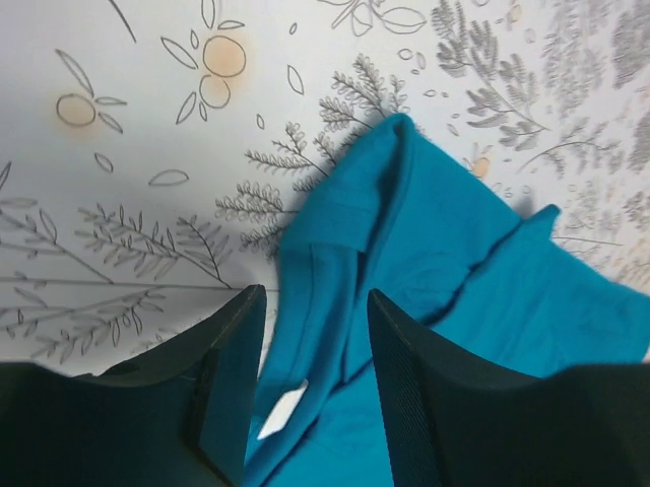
- which one is more distant the point at (x=55, y=291) or the point at (x=338, y=182)
- the point at (x=338, y=182)
- I'd like to know the distance between the point at (x=65, y=128) and the point at (x=338, y=182). No need to be exact. Spell it out.
- nine centimetres
- How far off is the point at (x=65, y=128) from whoever took this picture? No need to be exact. Spell it out.
- ten centimetres
